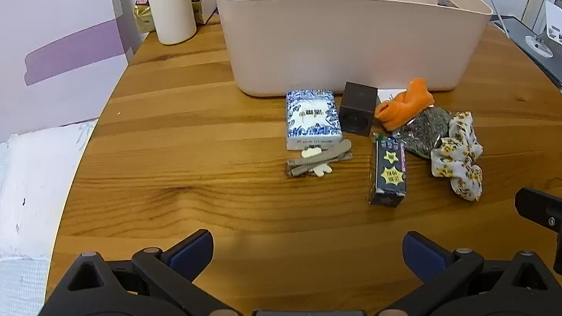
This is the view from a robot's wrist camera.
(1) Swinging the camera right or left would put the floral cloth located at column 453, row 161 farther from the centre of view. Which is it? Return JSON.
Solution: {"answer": "left"}
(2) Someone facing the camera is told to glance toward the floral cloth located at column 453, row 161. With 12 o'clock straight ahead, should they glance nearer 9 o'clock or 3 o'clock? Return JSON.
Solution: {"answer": "9 o'clock"}
